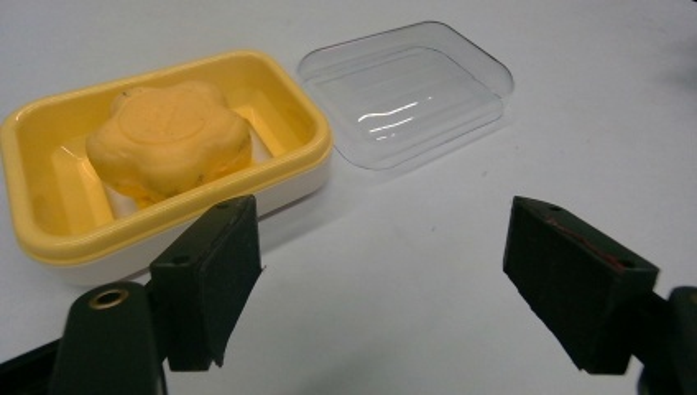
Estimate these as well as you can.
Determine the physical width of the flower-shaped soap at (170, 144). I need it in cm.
6 cm
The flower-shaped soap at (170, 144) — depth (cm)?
14 cm
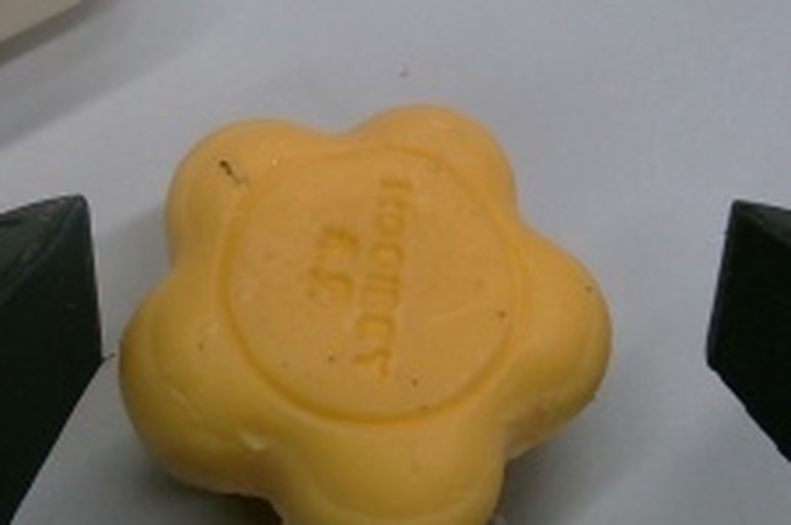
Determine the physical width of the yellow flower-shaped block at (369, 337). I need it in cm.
6 cm
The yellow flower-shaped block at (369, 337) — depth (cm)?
9 cm
